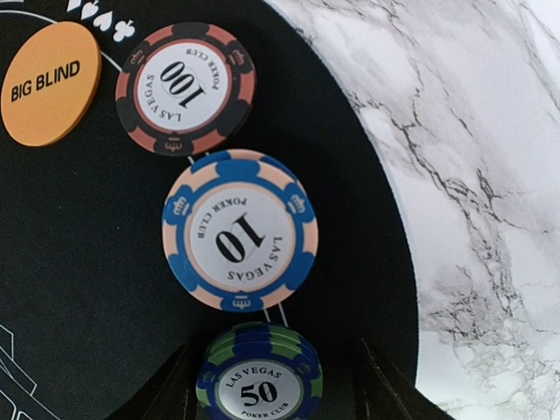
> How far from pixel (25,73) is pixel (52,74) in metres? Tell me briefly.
About 0.017 metres apart.
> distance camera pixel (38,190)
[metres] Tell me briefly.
Depth: 0.086 metres.
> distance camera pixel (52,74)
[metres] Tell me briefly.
Roughly 0.082 metres from the viewpoint.
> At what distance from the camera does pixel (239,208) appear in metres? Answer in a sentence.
It's 0.074 metres away.
